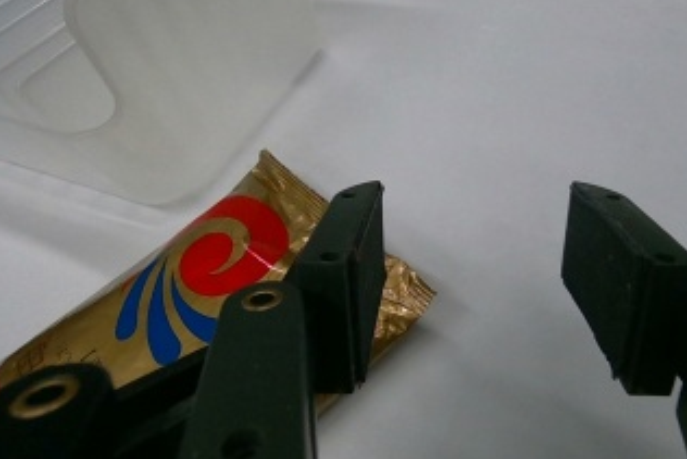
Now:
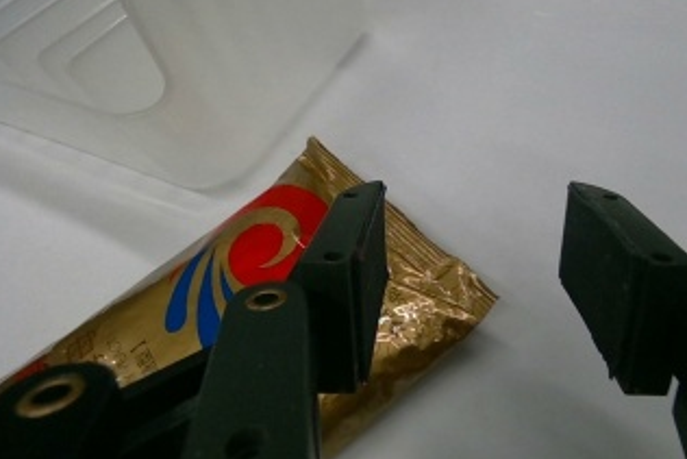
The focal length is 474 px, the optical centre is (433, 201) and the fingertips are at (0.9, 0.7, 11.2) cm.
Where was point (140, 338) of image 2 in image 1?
[90, 347]
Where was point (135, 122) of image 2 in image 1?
[89, 142]
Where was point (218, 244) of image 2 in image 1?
[169, 255]
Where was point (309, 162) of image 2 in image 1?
[261, 173]
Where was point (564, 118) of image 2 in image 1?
[508, 124]
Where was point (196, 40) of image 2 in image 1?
[147, 61]
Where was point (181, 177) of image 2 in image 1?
[138, 194]
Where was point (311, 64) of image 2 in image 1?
[266, 81]
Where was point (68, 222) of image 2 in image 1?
[25, 243]
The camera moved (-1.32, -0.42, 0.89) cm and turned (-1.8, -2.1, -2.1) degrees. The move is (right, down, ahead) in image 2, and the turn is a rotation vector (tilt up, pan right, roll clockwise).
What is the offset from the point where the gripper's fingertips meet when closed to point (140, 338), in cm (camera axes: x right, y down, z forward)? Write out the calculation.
Same point in image 1: (90, 347)
Lens distortion: small
With the camera's turn undone = (90, 347) rotated by (1.8, 2.1, 2.1) degrees = (114, 316)
Parallax in x = 114 - 140 = -26 px
Pixels from centre = 114 - 433 = -319 px
Depth = (focal length * move right - pixels from centre * move ahead) / parallax = (474 * (-1.32) - (-319) * 0.89) / (-26) = (-625.68 - (-283.91)) / (-26) = -341.77 / (-26) = 13.1 cm
Right of the camera = (x - centre x) * depth / focal length = (140 - 433) * 13.1 / 474 = -8.1 cm
Down from the camera = (y - centre y) * depth / focal length = (338 - 201) * 13.1 / 474 = 3.8 cm
From the fingertips = (right, down, depth) - fingertips = (-8.1, 3.8, 13.1) - (0.9, 0.7, 11.2) = (-9.0, 3.1, 1.9) cm
If I closed now, would that point be between the fingertips? no
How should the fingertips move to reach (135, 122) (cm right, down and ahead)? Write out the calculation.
Same point in image 1: (89, 142)
Lens distortion: small, but the parallax is too slight for a reliable depth
Depth ≈ 15.8 cm
Right of the camera = (x - centre x) * depth / focal length = (135 - 433) * 15.8 / 474 = -9.9 cm
Down from the camera = (y - centre y) * depth / focal length = (122 - 201) * 15.8 / 474 = -2.6 cm
From the fingertips = (right, down, depth) - fingertips = (-9.9, -2.6, 15.8) - (0.9, 0.7, 11.2) = (-10.8, -3.3, 4.6) cm
If I closed now, would that point be between the fingertips? no
